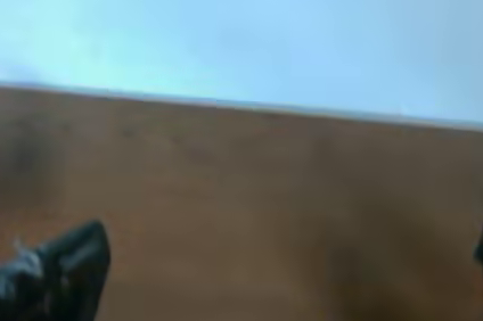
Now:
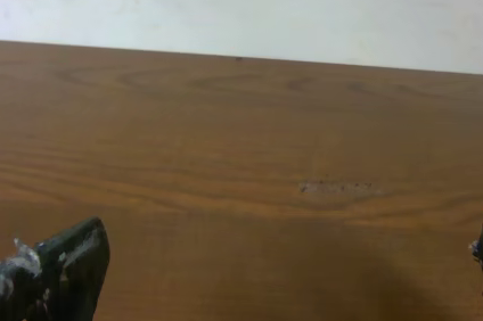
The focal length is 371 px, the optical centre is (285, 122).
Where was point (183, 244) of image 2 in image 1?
[235, 311]
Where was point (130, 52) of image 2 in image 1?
[179, 98]
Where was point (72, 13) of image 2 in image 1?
[129, 65]
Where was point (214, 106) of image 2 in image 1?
[253, 166]
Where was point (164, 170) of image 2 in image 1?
[217, 239]
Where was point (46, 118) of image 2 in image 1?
[123, 181]
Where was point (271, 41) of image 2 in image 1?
[301, 90]
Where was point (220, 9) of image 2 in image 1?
[256, 65]
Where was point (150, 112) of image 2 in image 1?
[202, 173]
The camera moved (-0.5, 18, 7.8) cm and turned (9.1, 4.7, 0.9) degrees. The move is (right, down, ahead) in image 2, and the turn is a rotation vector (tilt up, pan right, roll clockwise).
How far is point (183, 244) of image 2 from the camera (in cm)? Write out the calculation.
In image 1: (235, 311)
Lens distortion: small
Corrected for the turn = (235, 311) rotated by (-9.1, -4.7, -0.9) degrees = (200, 397)
Parallax in y = 397 - 244 = 153 px
Pixels from centre = 397 - 122 = 275 px
Depth = (focal length × move down - pixels from centre × move ahead) / parallax = (371 × 18 - 275 × 7.8) / 153 = (6678 - 2145) / 153 = 4533 / 153 = 29.6 cm
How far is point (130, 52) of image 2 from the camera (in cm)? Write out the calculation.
In image 1: (179, 98)
Lens distortion: small
Corrected for the turn = (179, 98) rotated by (-9.1, -4.7, -0.9) degrees = (145, 159)
Parallax in y = 159 - 52 = 107 px
Pixels from centre = 159 - 122 = 37 px
Depth = (focal length × move down - pixels from centre × move ahead) / parallax = (371 × 18 - 37 × 7.8) / 107 = (6678 - 288.6) / 107 = 6389.4 / 107 = 59.7 cm
